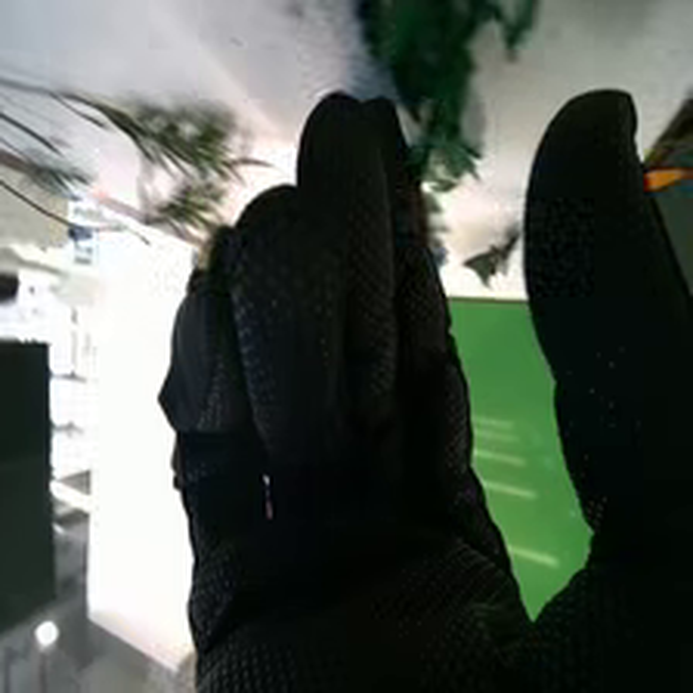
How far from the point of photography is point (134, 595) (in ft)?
9.664

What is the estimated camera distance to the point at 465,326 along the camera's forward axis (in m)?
1.195

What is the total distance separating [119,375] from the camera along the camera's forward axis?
3033mm

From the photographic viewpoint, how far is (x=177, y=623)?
2834 mm

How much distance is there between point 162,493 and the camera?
9.515 ft
